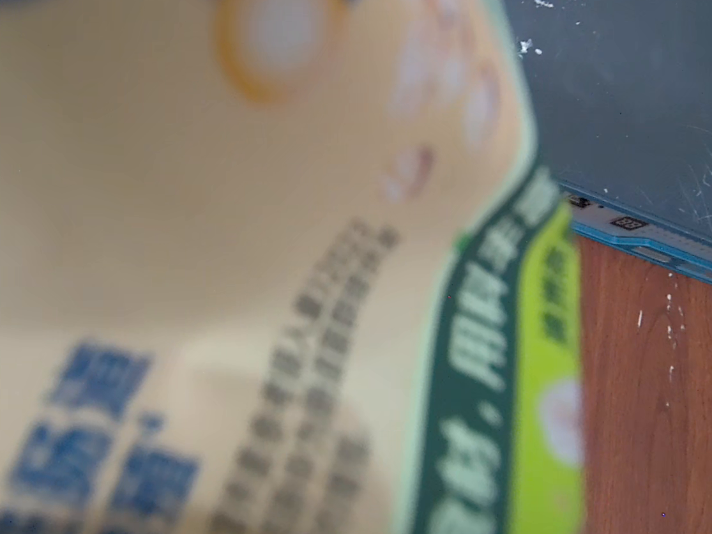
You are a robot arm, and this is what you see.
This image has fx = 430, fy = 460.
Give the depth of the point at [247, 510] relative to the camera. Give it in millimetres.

76

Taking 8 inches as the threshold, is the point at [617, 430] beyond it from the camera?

yes

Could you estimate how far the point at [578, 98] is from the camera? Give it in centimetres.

30.3

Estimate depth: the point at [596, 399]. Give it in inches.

12.4

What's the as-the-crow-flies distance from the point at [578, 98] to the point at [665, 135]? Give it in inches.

2.5

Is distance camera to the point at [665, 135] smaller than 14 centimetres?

no

